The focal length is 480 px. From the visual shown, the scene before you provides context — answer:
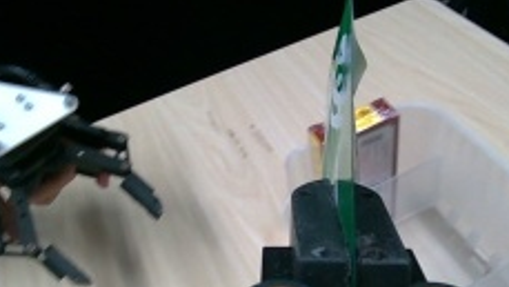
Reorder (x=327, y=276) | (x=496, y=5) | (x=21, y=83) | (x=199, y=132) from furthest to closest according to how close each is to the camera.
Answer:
1. (x=496, y=5)
2. (x=199, y=132)
3. (x=21, y=83)
4. (x=327, y=276)

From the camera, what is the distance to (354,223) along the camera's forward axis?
0.083 metres

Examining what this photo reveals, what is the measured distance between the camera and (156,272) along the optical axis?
1.376ft

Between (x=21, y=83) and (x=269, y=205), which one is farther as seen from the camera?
(x=269, y=205)

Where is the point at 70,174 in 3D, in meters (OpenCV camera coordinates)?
(-0.154, 0.027, 0.414)

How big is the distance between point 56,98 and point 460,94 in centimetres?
39.9

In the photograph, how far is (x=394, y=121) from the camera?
1.068ft

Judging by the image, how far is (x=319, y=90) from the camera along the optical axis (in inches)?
22.10

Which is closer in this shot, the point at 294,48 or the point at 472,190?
the point at 472,190

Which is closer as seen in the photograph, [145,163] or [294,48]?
[145,163]

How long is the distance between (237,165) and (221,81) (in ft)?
0.496

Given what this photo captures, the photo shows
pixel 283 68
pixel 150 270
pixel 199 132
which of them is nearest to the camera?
pixel 150 270

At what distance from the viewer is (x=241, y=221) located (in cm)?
44.4

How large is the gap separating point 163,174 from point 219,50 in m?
0.428

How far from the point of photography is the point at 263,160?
19.46 inches

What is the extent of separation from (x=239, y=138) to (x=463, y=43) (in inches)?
11.64

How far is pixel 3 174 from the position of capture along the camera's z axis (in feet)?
1.127

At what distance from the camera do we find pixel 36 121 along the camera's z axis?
1.035 ft

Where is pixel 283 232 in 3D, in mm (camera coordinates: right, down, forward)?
(26, 79, 425)

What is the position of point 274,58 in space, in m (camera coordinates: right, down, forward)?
(0.027, -0.106, 0.622)

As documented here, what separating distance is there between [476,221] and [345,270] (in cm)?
33.7

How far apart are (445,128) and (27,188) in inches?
12.32

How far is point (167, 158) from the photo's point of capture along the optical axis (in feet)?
1.714
